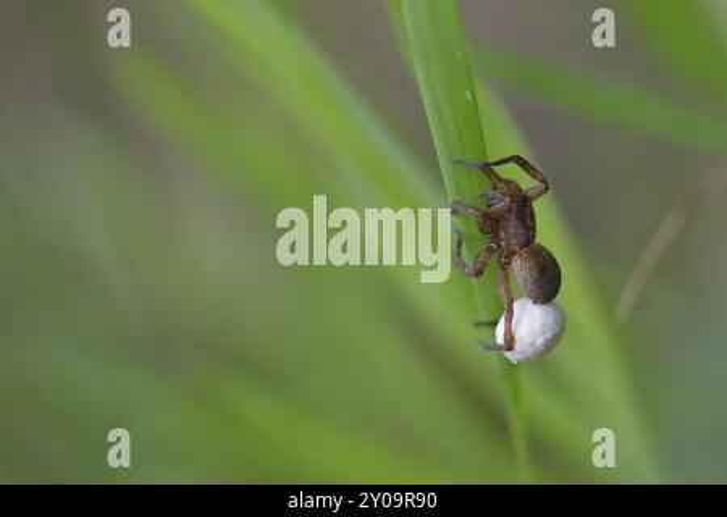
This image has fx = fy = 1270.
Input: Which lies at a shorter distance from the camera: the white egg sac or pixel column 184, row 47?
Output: The white egg sac
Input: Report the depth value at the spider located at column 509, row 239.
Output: 7.3 centimeters
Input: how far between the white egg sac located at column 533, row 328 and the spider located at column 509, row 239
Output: 0.5 centimeters
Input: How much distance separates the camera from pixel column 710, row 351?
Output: 9.6 centimeters
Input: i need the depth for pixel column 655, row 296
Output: 9.6 centimeters
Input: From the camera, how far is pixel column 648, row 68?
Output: 9.6 centimeters
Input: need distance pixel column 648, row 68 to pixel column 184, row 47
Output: 3.5 centimeters
